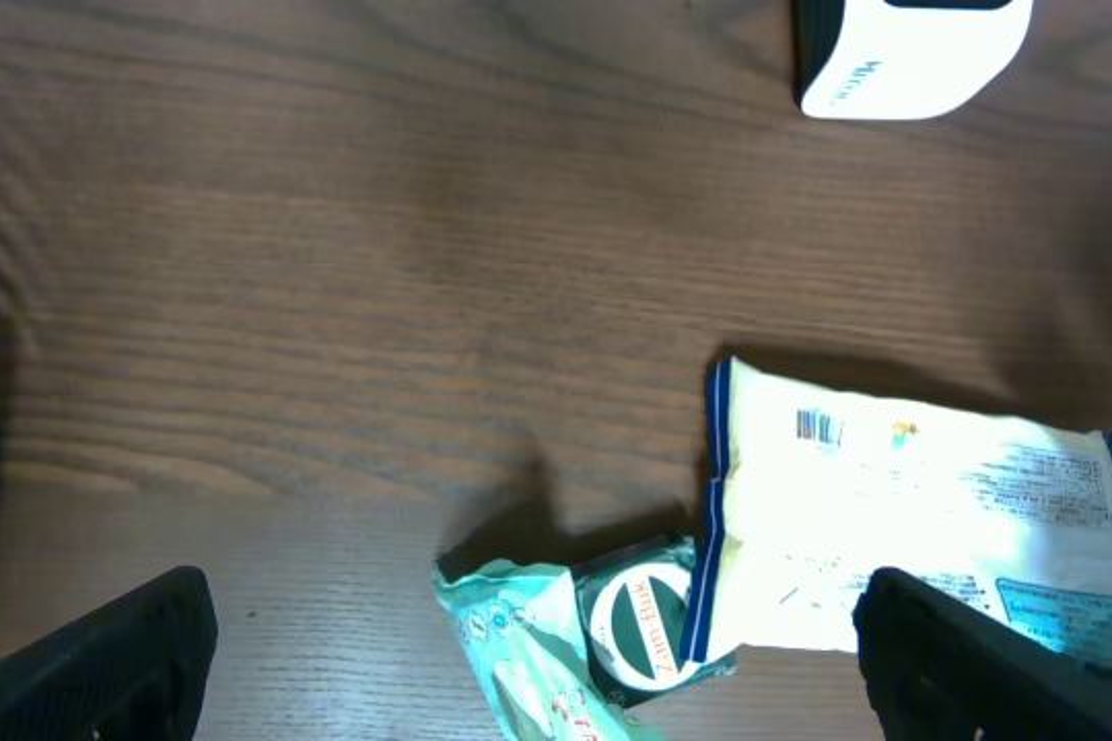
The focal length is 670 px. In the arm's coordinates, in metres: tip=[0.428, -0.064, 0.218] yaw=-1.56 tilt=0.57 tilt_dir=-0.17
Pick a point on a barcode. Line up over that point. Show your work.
Barcode: pixel (816, 429)
Spot straight below the gripper: (472, 493)
Offset right in the picture ~ 0.138 m
Offset up in the picture ~ 0.031 m
Picture right, in the arm's axes = (cos(yaw), sin(yaw)) = (cos(-1.56), sin(-1.56)) = (0.011, -1.000)
Picture up, in the arm's axes = (-sin(yaw), cos(yaw)) = (1.000, 0.011)
Move = offset right * picture right + offset up * picture up = 0.138 * (0.011, -1.000) + 0.031 * (1.000, 0.011) = (0.033, -0.138) m
New position = tip + move = (0.428, -0.064) + (0.033, -0.138) = (0.461, -0.202) m
Length of the move = sqrt(0.033**2 + (-0.138)**2) = 0.142 m
Lined up before the move (within 0.02 m)? 0.142 >= 0.02, so no
